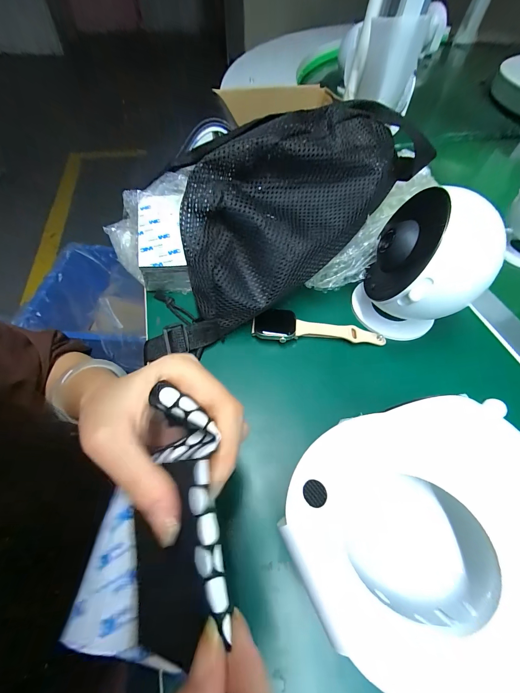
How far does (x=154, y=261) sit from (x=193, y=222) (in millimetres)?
69

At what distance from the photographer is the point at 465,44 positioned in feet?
4.358

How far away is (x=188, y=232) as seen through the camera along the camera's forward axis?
23.7cm

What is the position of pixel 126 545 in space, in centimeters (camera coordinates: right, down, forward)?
(-6.9, 10.2, 14.3)

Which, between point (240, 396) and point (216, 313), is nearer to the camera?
point (216, 313)

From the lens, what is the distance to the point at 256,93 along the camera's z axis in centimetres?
44.6

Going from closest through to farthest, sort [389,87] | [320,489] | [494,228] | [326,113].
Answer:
[320,489]
[494,228]
[326,113]
[389,87]

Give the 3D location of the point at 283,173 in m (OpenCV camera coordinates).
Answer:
(0.020, -0.150, 0.241)

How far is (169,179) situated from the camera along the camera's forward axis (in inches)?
13.27

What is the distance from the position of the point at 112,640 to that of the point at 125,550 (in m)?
0.034

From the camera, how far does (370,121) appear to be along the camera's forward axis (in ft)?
0.877

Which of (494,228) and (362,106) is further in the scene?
(362,106)

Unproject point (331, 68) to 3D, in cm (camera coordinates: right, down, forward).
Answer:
(26.7, -103.7, 103.6)

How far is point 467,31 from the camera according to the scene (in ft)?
4.166

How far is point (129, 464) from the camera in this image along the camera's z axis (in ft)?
0.377

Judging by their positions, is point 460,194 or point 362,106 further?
point 362,106

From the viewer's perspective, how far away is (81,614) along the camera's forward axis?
146mm

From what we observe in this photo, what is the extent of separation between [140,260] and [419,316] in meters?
0.268

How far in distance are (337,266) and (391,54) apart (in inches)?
13.17

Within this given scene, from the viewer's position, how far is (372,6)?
1.261 ft

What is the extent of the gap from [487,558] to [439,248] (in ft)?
0.607

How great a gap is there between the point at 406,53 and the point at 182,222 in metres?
0.401

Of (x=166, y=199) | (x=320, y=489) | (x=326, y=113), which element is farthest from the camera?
(x=166, y=199)
